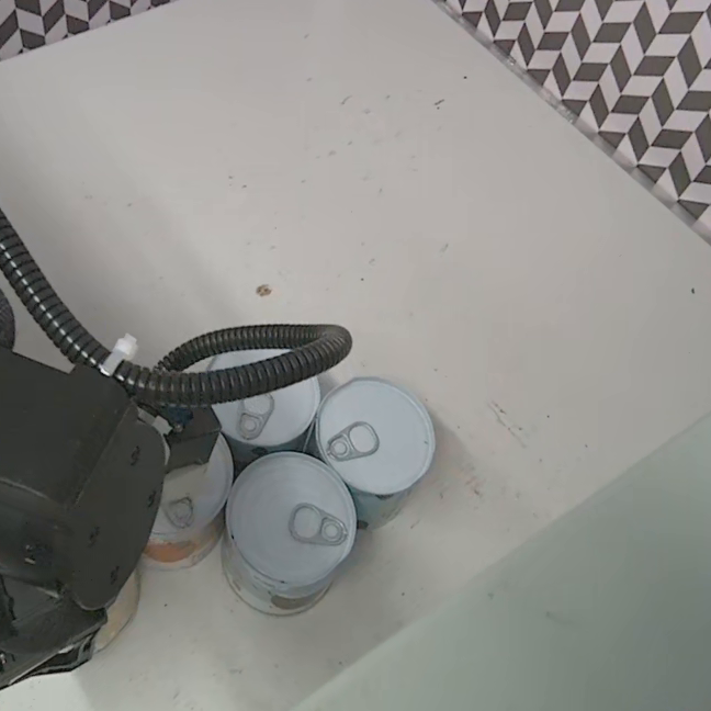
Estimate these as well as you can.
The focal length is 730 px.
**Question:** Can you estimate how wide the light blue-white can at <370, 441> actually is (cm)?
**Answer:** 7.0

